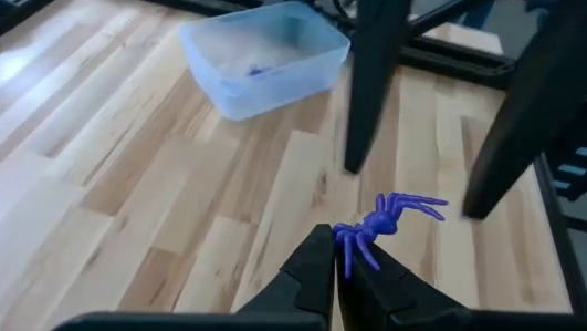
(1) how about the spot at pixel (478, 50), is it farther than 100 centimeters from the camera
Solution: no
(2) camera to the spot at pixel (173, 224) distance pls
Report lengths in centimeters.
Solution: 34.4 centimeters, roughly.
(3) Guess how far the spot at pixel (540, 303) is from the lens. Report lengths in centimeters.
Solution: I'd estimate 33.3 centimeters.
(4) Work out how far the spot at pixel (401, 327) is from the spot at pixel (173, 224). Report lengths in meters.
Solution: About 0.319 meters, straight-line.
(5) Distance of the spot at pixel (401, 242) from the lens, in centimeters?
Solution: The camera is 36.0 centimeters from the spot at pixel (401, 242).
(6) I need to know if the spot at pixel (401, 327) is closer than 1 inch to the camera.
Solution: no
